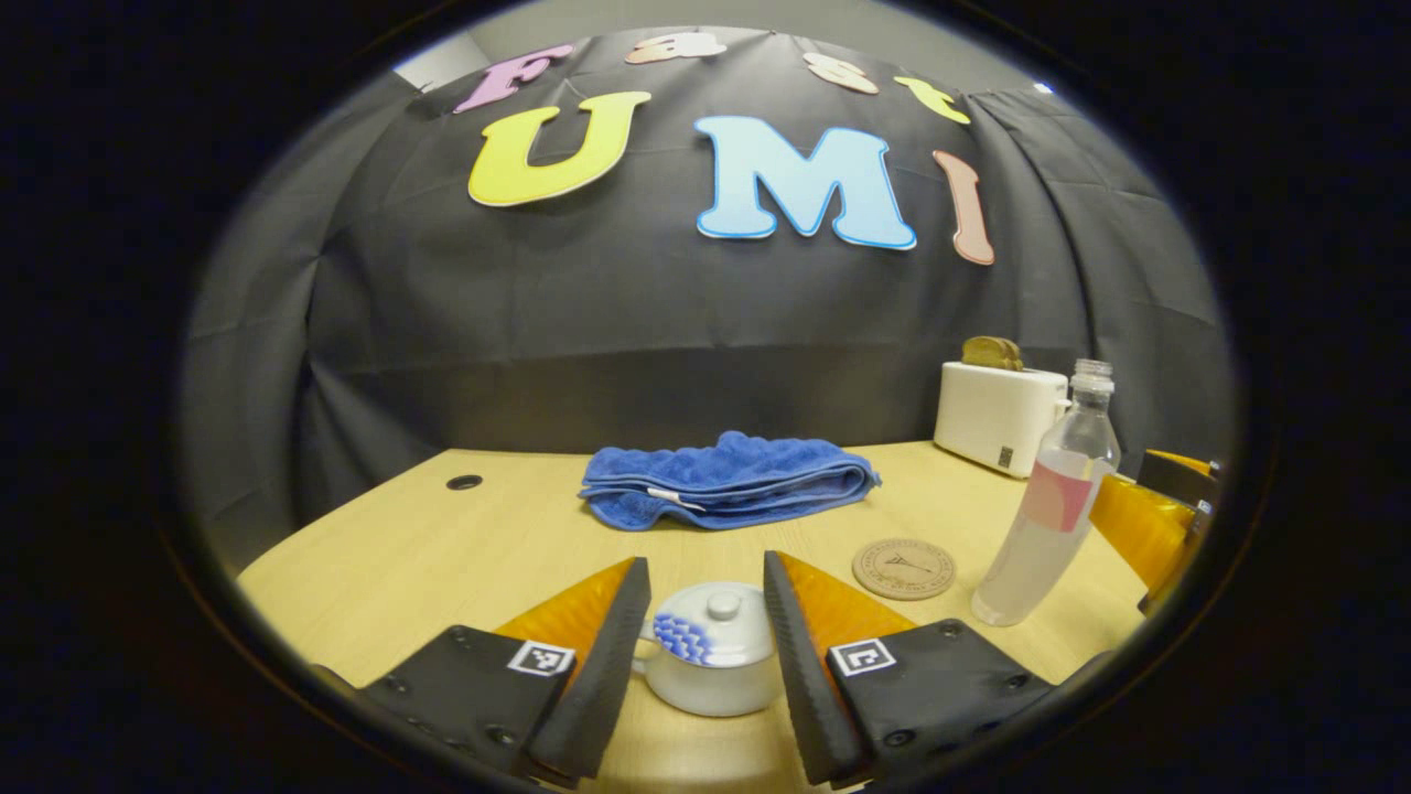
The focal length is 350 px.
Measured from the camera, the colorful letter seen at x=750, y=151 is 18 in away.
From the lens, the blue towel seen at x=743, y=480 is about 15 in away.
